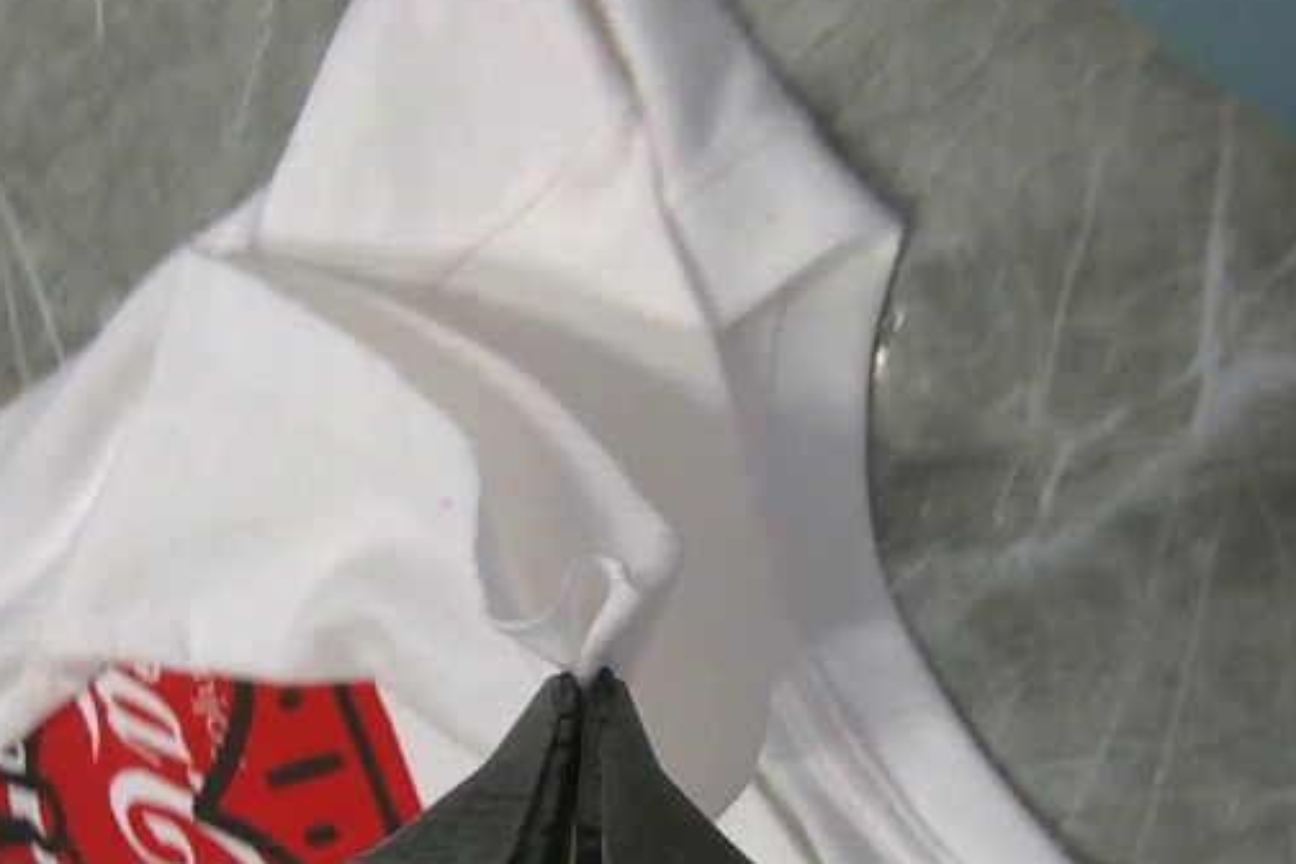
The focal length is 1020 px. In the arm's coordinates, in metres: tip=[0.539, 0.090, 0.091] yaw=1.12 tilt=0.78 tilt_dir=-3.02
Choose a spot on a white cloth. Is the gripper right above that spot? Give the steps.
White cloth: at (489, 410)
Spot straight below the gripper: (745, 601)
Offset right in the picture ≈ -0.049 m
Offset up in the picture ≈ 0.037 m
Picture right, in the arm's axes = (cos(yaw), sin(yaw)) = (cos(1.12), sin(1.12)) = (0.436, 0.900)
Picture up, in the arm's axes = (-sin(yaw), cos(yaw)) = (-0.900, 0.436)
Move = offset right × picture right + offset up × picture up = -0.049 × (0.436, 0.900) + 0.037 × (-0.900, 0.436) = (-0.055, -0.028) m
Goal = tip + move = (0.539, 0.090) + (-0.055, -0.028) = (0.484, 0.062) m
Distance to move = √((-0.055)² + (-0.028)²) = 0.062 m
Lined up (within 0.02 m)? 0.062 ≥ 0.02, so no
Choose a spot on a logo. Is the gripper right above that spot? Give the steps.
Logo: at (171, 772)
Spot straight below the gripper: (745, 601)
Offset right in the picture ≈ -0.196 m
Offset up in the picture ≈ -0.082 m
Picture right, in the arm's axes = (cos(yaw), sin(yaw)) = (cos(1.12), sin(1.12)) = (0.436, 0.900)
Picture up, in the arm's axes = (-sin(yaw), cos(yaw)) = (-0.900, 0.436)
Move = offset right × picture right + offset up × picture up = -0.196 × (0.436, 0.900) + (-0.082) × (-0.900, 0.436) = (-0.012, -0.212) m
Goal = tip + move = (0.539, 0.090) + (-0.012, -0.212) = (0.527, -0.122) m
Distance to move = √((-0.012)² + (-0.212)²) = 0.212 m
Lined up (within 0.02 m)? 0.212 ≥ 0.02, so no
